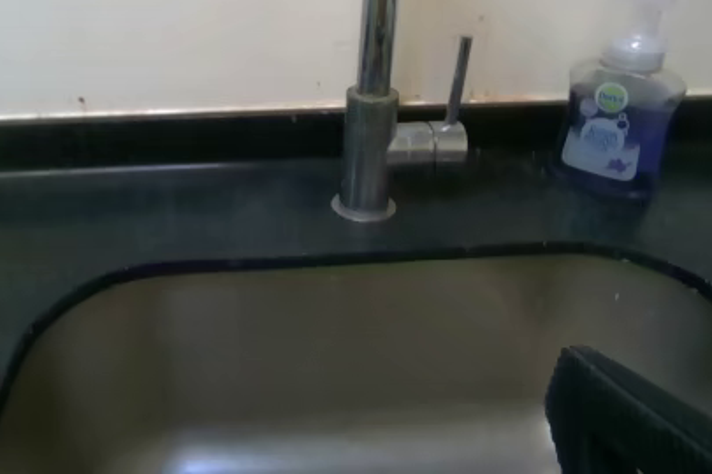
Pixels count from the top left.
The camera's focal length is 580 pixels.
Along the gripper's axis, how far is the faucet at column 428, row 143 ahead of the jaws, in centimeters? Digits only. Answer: 30.5
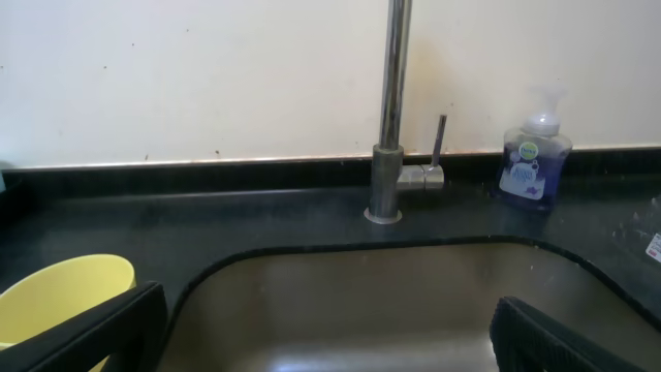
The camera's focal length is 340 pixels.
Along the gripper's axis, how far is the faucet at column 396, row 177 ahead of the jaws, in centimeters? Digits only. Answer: 29.4
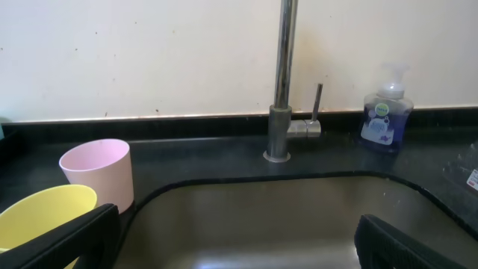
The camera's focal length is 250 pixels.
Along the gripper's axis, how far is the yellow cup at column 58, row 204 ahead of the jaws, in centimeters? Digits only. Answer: 10.5
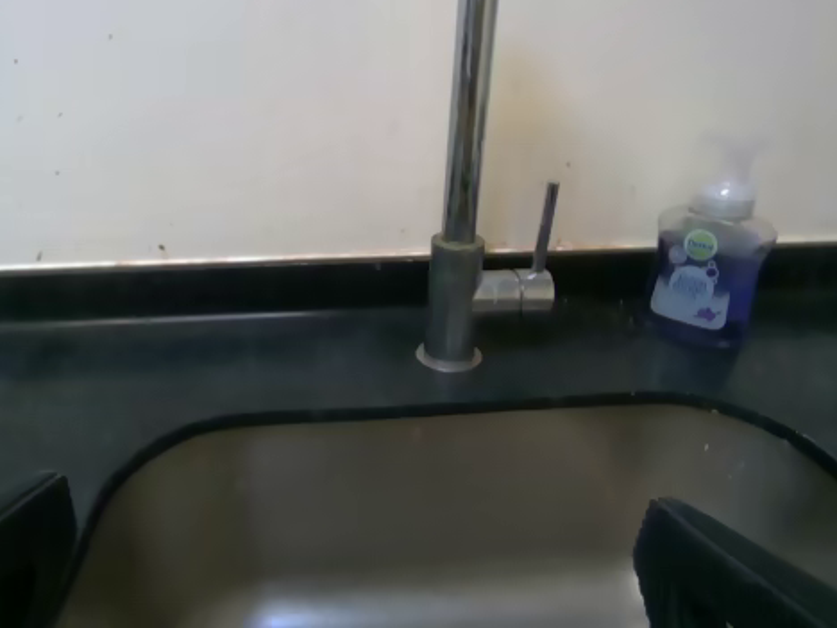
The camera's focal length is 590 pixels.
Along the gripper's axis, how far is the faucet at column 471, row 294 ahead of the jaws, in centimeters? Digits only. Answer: 29.4
